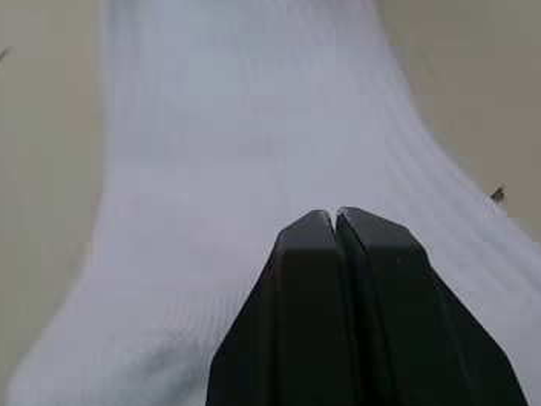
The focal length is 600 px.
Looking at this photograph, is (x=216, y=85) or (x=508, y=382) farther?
(x=216, y=85)

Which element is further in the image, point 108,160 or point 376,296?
point 108,160

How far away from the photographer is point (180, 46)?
0.566ft

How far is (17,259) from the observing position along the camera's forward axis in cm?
15.3

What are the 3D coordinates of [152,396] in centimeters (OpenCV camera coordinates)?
(-1.6, 2.7, 8.6)

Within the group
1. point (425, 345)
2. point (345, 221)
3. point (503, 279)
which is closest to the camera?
point (425, 345)

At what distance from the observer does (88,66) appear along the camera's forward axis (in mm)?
187

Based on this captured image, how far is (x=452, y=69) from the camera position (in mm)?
180

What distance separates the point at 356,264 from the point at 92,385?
44 mm

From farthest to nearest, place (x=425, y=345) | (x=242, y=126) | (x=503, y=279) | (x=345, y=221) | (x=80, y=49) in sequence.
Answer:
(x=80, y=49), (x=242, y=126), (x=503, y=279), (x=345, y=221), (x=425, y=345)

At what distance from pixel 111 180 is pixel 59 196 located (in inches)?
0.73

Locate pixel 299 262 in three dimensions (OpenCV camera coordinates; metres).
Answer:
(0.003, 0.007, 0.072)

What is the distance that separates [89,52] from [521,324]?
0.497 ft

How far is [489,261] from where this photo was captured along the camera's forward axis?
110 millimetres

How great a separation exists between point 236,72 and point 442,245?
79 millimetres

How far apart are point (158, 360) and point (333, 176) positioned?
0.07 m

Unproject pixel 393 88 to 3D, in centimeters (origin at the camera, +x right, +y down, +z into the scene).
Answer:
(3.3, -3.1, 15.9)

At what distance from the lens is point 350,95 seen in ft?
0.51

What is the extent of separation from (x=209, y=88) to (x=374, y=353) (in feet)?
0.37

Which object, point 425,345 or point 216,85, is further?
point 216,85

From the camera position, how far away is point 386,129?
0.483ft

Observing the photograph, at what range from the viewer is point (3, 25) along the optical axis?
20.0cm

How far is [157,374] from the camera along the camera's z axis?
3.42 inches
